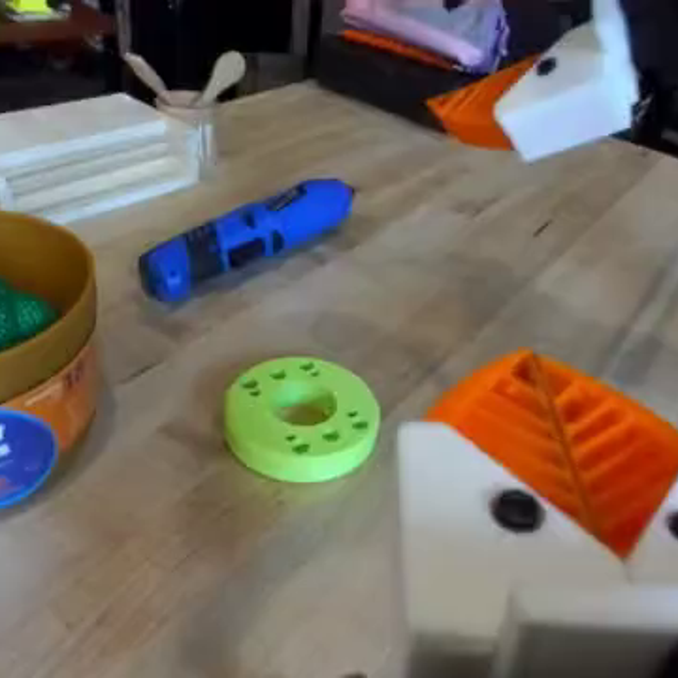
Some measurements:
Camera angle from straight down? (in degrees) about 54 degrees
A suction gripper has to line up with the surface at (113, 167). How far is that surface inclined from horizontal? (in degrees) about 72 degrees
